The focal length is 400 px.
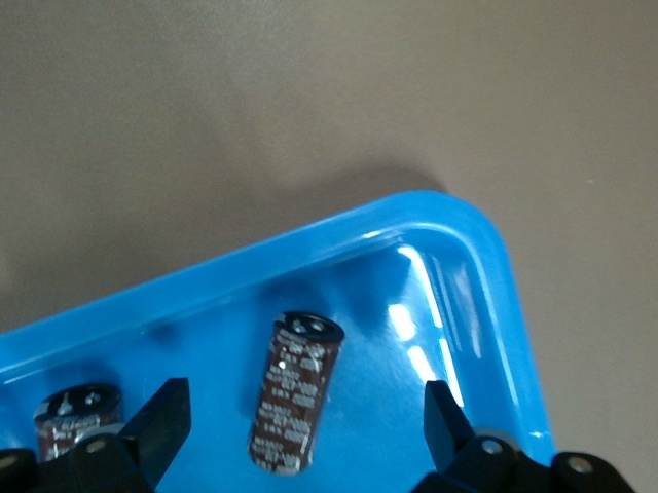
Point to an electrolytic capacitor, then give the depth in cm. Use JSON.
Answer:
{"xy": [294, 393], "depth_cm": 15.2}

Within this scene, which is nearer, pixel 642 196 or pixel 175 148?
pixel 175 148

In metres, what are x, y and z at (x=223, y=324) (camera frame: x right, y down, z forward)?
(-0.047, 0.032, 0.174)

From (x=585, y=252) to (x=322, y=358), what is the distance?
5.17 inches

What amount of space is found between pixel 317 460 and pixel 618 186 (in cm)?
18.9

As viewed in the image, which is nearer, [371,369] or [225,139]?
[225,139]

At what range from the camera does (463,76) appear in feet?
0.531

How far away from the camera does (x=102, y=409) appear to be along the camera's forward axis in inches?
6.23

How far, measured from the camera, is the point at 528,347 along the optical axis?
0.154m

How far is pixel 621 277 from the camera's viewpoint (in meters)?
0.187

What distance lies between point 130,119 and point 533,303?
0.192 metres

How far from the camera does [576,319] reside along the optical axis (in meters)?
0.190

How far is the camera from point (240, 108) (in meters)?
0.157

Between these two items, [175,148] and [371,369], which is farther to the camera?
[371,369]

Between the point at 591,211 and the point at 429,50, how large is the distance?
102mm

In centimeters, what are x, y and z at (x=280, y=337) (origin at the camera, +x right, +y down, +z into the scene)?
(-2.0, 3.3, 15.0)

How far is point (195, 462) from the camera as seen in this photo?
0.611 feet

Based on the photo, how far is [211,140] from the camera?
159mm
